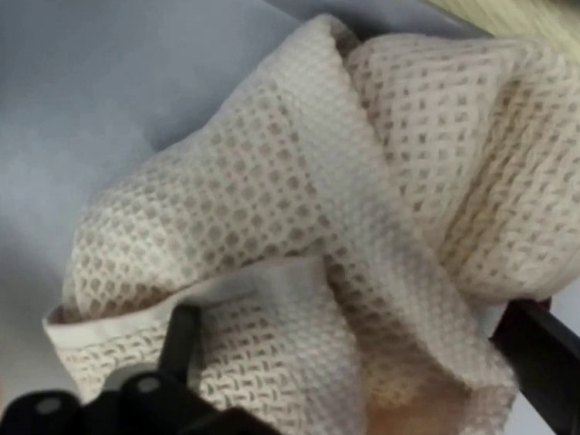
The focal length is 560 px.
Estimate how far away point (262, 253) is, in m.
0.144
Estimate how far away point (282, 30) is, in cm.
17.6
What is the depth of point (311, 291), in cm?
14.0
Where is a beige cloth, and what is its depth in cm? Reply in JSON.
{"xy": [400, 158], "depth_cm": 13.6}
